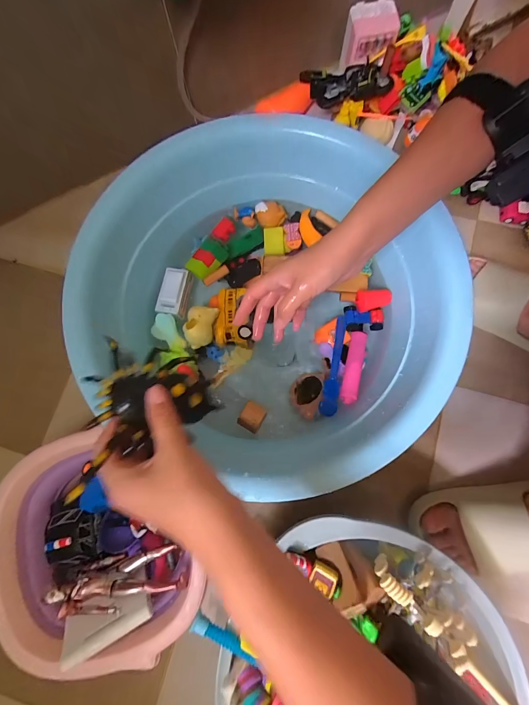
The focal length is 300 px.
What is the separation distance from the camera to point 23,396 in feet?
1.746

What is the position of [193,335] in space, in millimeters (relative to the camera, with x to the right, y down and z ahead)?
(-105, -25, 436)

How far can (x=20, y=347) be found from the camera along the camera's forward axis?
527mm

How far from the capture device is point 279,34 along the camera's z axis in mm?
455

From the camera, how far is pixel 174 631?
0.345 metres

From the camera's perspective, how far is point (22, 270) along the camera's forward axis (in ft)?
1.694

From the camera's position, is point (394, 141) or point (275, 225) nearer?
point (275, 225)

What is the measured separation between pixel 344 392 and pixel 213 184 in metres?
0.352

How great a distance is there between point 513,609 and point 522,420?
26.5cm

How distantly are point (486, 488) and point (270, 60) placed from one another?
787 mm

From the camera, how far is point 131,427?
0.740ft

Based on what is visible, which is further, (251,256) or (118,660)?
(251,256)

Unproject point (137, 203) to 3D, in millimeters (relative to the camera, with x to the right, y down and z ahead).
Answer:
(-172, -202, 402)

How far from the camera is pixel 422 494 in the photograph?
0.440 meters

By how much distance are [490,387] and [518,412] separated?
0.174 ft

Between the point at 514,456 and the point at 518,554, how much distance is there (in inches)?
5.17

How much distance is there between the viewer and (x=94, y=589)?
0.357m

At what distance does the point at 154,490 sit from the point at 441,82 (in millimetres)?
721

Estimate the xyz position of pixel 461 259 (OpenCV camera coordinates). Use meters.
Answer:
(0.209, -0.099, 0.315)

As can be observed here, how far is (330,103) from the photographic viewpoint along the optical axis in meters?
0.520

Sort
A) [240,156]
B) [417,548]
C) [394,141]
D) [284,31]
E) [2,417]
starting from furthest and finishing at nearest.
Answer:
[394,141], [2,417], [284,31], [240,156], [417,548]

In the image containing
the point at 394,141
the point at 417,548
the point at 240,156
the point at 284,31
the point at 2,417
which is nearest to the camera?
the point at 417,548
